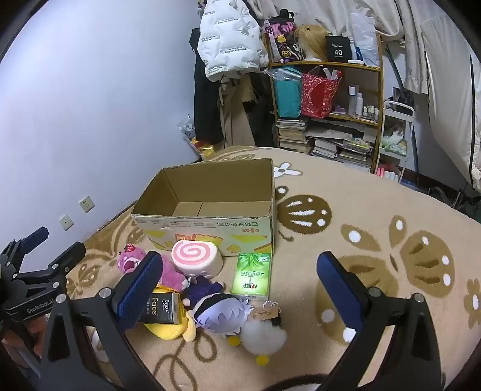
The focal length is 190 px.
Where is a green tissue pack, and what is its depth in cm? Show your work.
Location: (252, 275)
Edges: (235, 271), (270, 275)
Span in pixels = √((270 − 235)² + (275 − 271)²) = 35 px
Real span ≈ 5.2 cm
Distance = focal length × real span / span in pixels = 190 × 5.2 / 35 = 28.2 cm
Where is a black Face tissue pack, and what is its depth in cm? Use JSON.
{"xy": [162, 307], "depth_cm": 20.5}
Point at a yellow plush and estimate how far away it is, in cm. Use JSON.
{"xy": [168, 329], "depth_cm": 19.9}
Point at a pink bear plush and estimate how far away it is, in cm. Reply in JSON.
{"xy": [132, 260], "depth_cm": 23.6}
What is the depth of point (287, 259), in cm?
29.8
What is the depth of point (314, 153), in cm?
113.3
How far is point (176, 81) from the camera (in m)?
1.077
